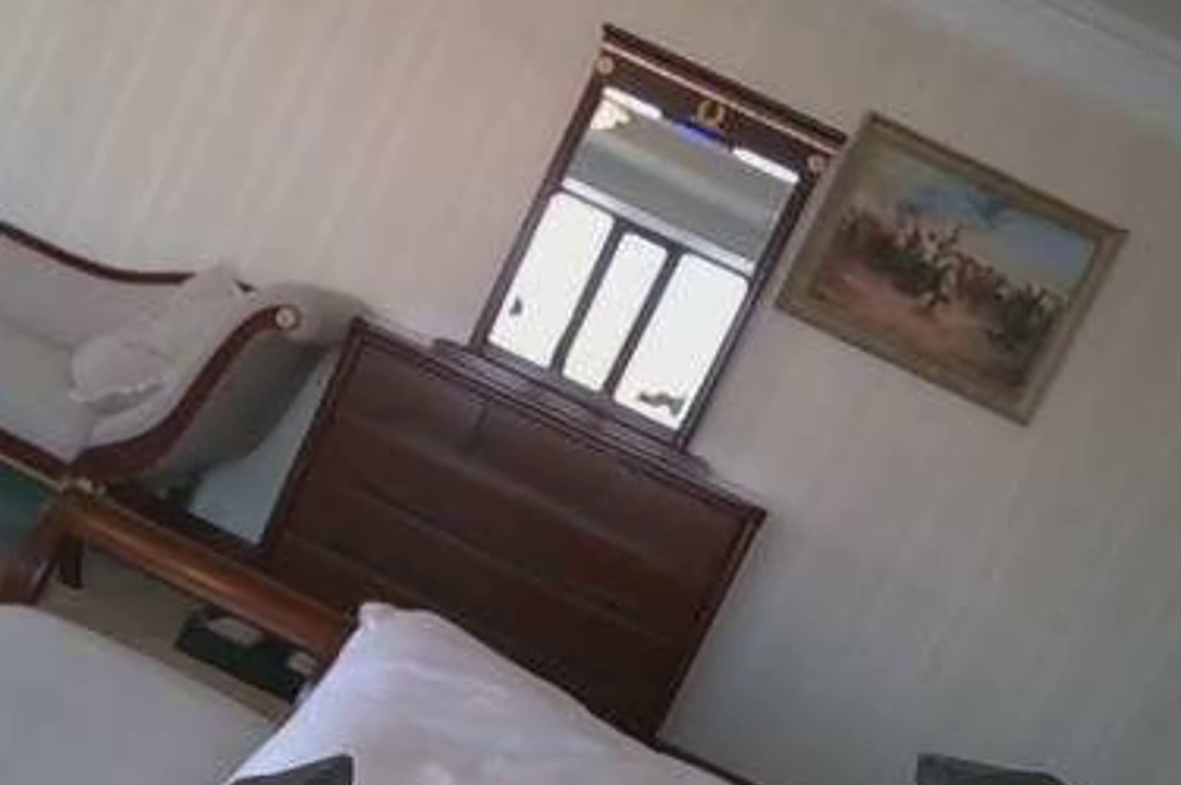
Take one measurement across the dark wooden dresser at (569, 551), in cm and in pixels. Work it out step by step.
True span ≈ 110.1 cm
Edge pixels: (308, 439), (715, 614)
Span in pixels = √((715 - 308)² + (614 - 439)²) = 443 px
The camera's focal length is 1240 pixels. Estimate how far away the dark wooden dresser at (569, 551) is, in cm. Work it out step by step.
Distance from the camera = focal length · true span / span in pixels = 1240 · 110.1 / 443 = 308.2 cm
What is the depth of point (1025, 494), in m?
3.445
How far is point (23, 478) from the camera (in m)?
3.385
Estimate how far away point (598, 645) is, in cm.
309.4
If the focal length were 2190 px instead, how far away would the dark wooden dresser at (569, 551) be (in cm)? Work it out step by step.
Distance from the camera = focal length · true span / span in pixels = 2190 · 110.1 / 443 = 544.3 cm
